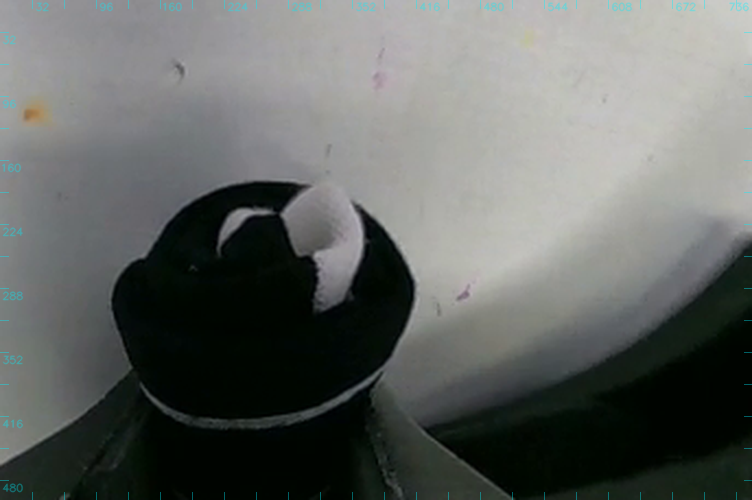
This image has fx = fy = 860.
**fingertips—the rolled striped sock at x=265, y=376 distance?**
4.3 centimeters from the fingertips.

